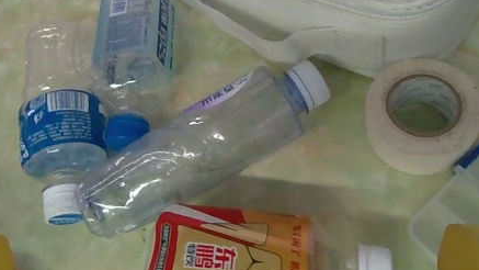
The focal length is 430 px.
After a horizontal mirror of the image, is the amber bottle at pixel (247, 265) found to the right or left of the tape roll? right
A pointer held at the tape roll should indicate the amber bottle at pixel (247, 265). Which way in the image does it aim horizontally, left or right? left
